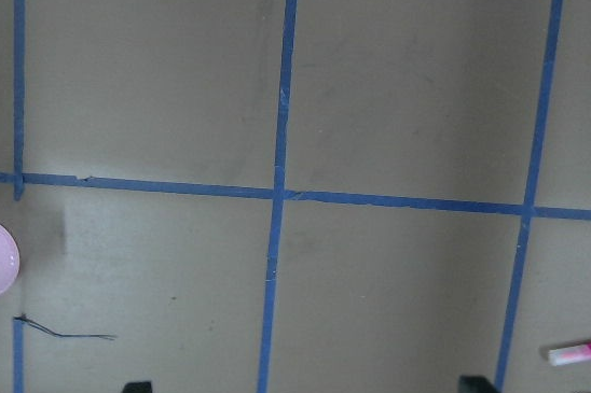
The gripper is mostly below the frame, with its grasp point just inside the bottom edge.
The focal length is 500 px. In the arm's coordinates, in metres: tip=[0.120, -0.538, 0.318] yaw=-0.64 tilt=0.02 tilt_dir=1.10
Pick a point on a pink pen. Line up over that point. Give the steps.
Pink pen: pixel (561, 358)
Where the gripper would land: (279, 237)
Offset right in the image ≈ 0.276 m
Offset up in the image ≈ -0.126 m
Image right, in the arm's axes = (cos(yaw), sin(yaw)) = (cos(-0.64), sin(-0.64)) = (0.802, -0.597)
Image up, in the arm's axes = (-sin(yaw), cos(yaw)) = (0.597, 0.802)
Move = offset right × image right + offset up × image up = 0.276 × (0.802, -0.597) + (-0.126) × (0.597, 0.802) = (0.146, -0.266) m
Target = tip + move = (0.120, -0.538) + (0.146, -0.266) = (0.266, -0.804) m
Length of the move = √(0.146² + (-0.266)²) = 0.303 m
Lined up before moving (within 0.02 m)? 0.303 ≥ 0.02, so no
